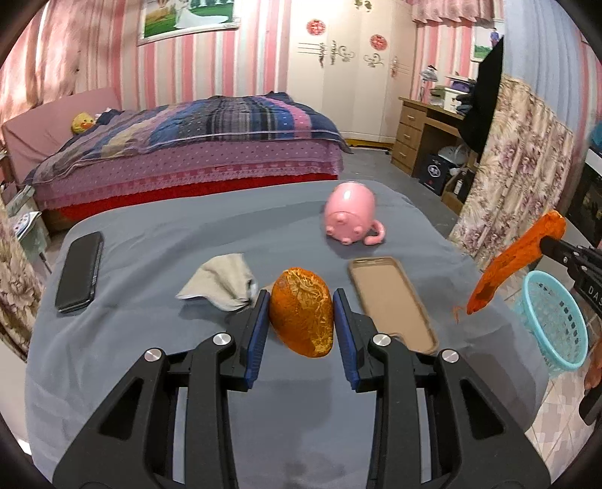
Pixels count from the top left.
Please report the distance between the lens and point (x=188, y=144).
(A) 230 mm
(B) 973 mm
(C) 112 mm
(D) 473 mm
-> B
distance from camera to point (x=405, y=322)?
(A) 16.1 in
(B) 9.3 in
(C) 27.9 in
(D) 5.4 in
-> B
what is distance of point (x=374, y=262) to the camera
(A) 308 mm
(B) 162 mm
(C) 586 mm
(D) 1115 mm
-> A
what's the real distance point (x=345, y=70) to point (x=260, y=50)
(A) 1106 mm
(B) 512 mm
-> A
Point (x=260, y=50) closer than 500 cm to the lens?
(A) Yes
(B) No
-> A
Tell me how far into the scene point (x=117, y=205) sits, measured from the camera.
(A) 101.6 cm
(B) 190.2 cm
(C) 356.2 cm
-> A
